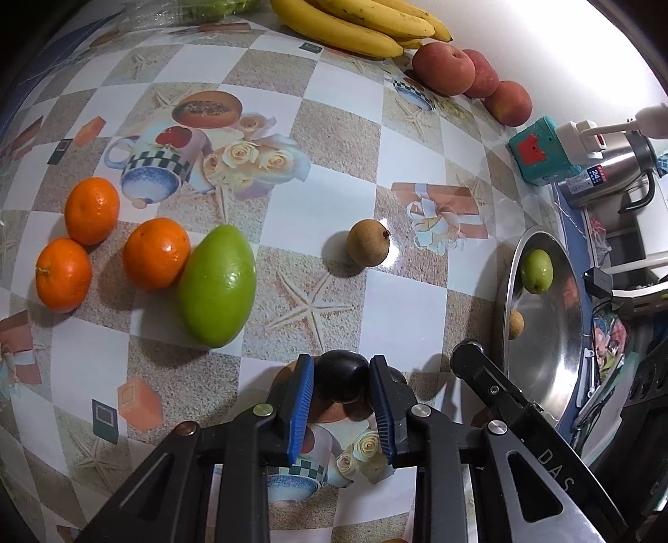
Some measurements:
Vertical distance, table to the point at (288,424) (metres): 0.06
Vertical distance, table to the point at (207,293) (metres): 0.03
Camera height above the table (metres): 0.14
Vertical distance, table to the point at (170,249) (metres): 0.03
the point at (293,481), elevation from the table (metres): 0.00
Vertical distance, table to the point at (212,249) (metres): 0.03
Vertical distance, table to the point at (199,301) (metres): 0.03
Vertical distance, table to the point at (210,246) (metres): 0.03
